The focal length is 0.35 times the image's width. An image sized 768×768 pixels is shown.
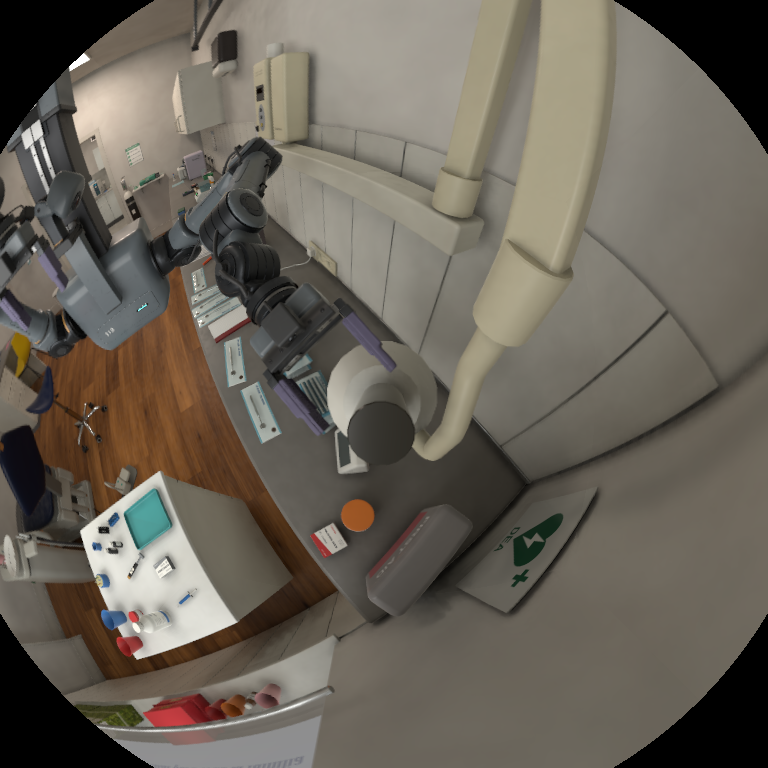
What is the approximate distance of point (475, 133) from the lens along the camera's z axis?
0.784 feet

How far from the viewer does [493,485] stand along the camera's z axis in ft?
2.354

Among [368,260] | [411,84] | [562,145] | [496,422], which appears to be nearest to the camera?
[562,145]

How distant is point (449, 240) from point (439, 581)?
2.522 feet

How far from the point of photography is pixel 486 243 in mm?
451

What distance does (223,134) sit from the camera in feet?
4.133

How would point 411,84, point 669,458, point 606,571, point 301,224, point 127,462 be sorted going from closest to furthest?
1. point 606,571
2. point 669,458
3. point 411,84
4. point 301,224
5. point 127,462

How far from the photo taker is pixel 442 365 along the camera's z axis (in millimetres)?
803

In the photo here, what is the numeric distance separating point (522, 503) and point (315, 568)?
3.758 ft

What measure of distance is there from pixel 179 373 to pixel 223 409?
571 mm

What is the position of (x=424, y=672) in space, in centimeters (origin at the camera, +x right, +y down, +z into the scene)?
(6.1, 43.4, 23.4)

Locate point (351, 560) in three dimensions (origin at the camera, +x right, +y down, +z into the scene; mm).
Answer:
(-84, 455, 589)

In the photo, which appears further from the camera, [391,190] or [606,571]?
[391,190]

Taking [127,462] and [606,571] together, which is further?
[127,462]

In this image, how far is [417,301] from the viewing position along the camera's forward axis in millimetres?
735

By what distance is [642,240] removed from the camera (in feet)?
0.704

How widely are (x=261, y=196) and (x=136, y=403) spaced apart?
7.162ft

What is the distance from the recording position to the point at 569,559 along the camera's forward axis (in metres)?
0.278

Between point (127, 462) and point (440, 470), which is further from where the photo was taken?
point (127, 462)

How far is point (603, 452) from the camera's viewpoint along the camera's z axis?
43.8cm

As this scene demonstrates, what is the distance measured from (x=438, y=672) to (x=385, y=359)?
0.447 meters

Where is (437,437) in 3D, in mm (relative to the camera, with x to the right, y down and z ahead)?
(73, 73, 359)

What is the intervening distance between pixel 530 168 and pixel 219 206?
330mm
